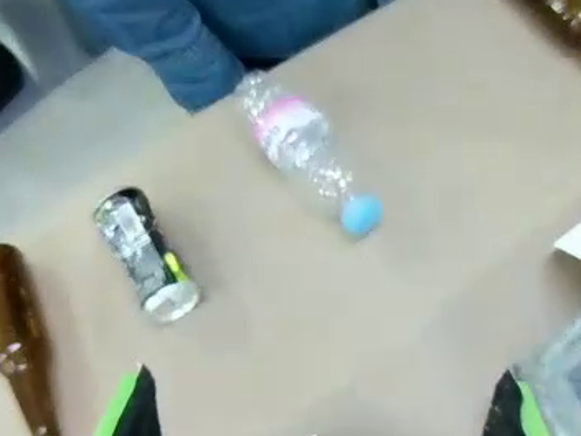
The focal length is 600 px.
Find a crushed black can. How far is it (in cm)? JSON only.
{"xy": [124, 220], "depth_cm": 49.4}
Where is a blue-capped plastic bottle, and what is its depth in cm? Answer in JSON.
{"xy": [294, 131], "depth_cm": 48.1}
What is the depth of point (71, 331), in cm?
52.5
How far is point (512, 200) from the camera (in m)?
0.47
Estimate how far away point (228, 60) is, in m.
0.62
